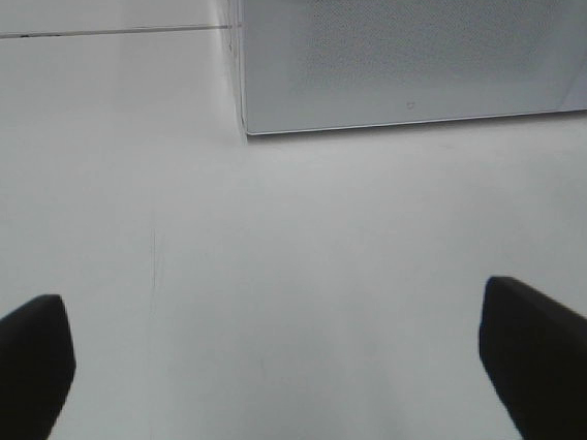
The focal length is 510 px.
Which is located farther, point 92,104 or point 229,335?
point 92,104

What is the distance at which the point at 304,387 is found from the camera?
0.379m

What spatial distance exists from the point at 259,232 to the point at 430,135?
0.757 feet

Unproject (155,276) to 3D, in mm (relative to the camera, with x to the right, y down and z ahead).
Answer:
(-118, 48, 435)

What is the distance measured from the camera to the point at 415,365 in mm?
395

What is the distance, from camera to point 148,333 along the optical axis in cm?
40.1

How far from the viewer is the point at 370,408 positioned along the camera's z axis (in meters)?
0.372

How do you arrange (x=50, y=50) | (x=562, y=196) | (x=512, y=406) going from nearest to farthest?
(x=512, y=406)
(x=562, y=196)
(x=50, y=50)

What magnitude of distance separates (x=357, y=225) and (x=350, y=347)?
0.403 ft

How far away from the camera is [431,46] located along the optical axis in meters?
0.485

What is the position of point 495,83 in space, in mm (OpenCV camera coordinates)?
(210, -143, 534)

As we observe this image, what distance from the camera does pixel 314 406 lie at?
0.371 metres

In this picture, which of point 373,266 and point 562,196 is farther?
point 562,196

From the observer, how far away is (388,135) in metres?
0.562

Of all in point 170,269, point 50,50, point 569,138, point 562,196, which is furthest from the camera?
point 50,50

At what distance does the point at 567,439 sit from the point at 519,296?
27 mm

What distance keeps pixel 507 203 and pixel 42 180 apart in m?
0.456

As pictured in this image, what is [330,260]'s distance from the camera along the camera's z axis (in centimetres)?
45.3

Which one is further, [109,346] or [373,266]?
[373,266]

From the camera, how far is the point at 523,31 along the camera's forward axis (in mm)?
489

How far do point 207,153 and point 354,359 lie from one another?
0.264 m

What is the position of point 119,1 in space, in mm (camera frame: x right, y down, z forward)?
(-254, -320, 731)
